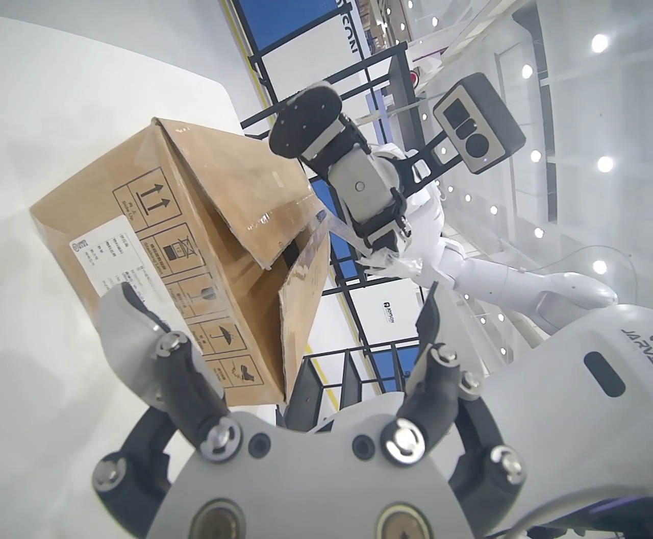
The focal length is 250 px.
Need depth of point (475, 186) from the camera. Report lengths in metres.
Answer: 4.68 m
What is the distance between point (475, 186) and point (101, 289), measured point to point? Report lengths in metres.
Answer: 5.88 m
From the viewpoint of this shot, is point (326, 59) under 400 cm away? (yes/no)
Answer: Yes
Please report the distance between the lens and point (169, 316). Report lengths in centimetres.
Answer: 20 cm
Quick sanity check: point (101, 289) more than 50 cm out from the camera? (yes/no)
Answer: No
